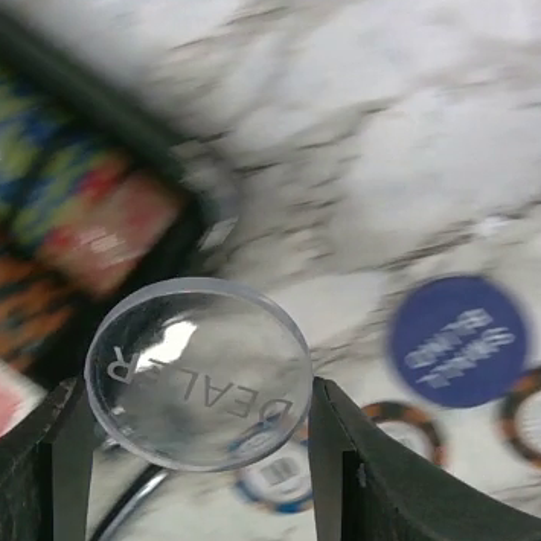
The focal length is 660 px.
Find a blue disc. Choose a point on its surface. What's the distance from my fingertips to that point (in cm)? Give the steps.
Where the fingertips would meet: at (207, 394), depth ~ 14.9 cm
Blue disc: at (457, 332), depth ~ 22.5 cm
Ahead = object depth - fingertip depth = 22.5 - 14.9 = 7.6 cm
Right of the fingertips ~ 8.3 cm
Down from the fingertips ~ -1.1 cm
Total distance = sqrt(ahead**2 + right**2 + down**2) = sqrt(7.6**2 + 8.3**2 + (-1.1)**2) = 11.3 cm
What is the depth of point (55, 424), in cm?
11.3
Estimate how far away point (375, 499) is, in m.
0.081
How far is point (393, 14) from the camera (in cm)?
19.6
